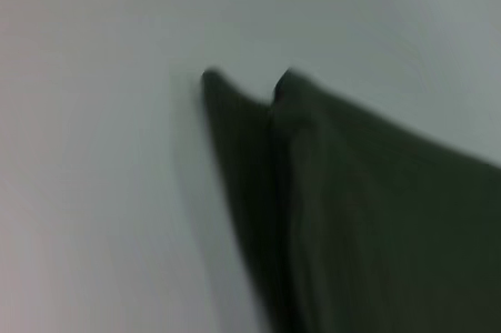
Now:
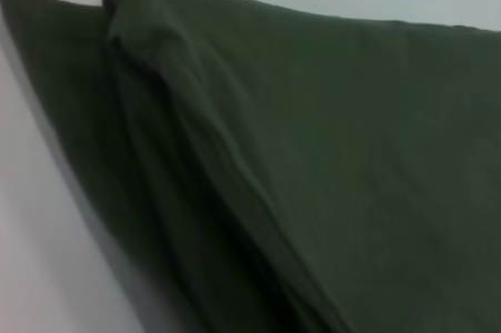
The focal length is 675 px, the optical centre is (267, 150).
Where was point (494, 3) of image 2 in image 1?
out of view
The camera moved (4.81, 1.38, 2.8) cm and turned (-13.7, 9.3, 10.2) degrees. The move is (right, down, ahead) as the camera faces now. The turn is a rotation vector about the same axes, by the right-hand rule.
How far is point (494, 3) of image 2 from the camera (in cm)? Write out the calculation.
In image 1: out of view, so can't triangulate
Depth by eye: about 59.0 cm
